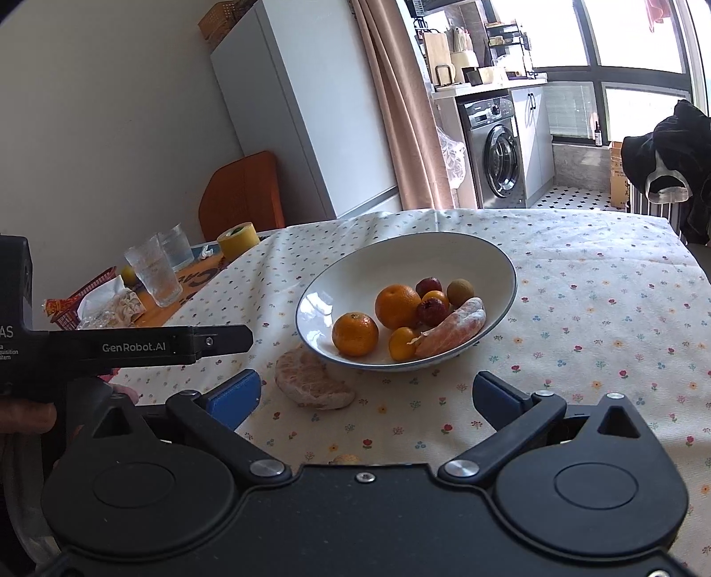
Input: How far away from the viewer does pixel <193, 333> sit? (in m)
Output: approx. 0.16 m
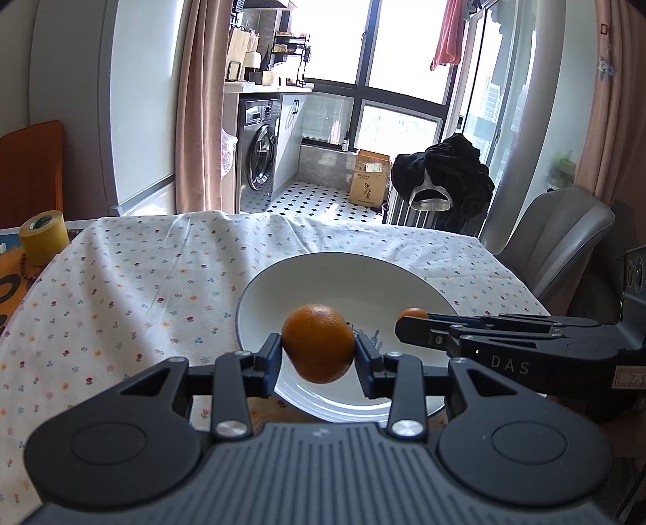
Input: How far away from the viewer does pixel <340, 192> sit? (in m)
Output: approx. 2.70 m
